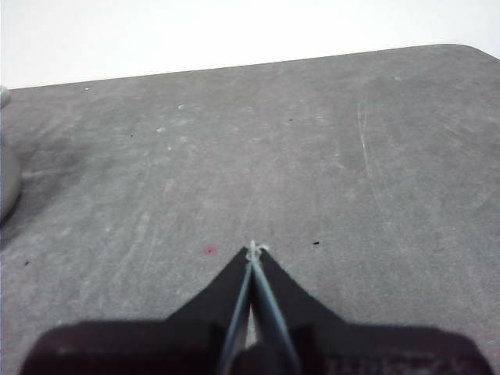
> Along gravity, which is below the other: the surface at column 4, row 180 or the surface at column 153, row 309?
The surface at column 153, row 309.
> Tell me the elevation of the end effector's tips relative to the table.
11.0 centimeters.
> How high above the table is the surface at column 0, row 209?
2.6 centimeters.
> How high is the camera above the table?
20.8 centimeters.
